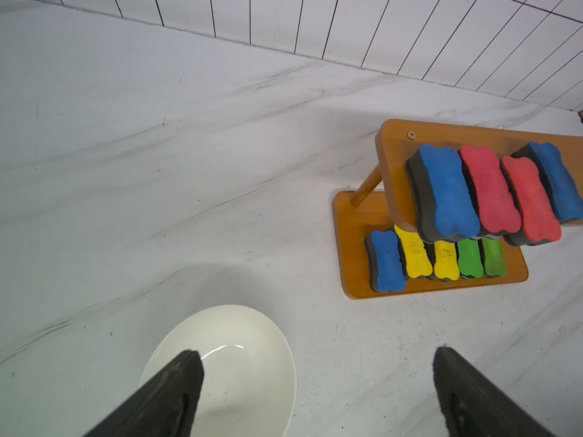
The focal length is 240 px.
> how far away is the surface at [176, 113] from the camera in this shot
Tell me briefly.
I'd say 34.4 cm.
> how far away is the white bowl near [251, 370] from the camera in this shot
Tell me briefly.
I'd say 25.6 cm.
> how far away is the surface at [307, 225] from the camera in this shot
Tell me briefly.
I'd say 32.0 cm.
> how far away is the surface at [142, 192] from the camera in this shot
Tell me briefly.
I'd say 30.2 cm.
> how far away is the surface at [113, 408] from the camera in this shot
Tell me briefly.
I'd say 23.4 cm.
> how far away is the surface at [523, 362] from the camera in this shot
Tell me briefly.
I'd say 30.4 cm.
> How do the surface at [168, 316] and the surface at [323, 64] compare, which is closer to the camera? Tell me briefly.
The surface at [168, 316] is closer to the camera.
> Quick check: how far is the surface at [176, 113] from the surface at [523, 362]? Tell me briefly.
I'd say 56.2 cm.
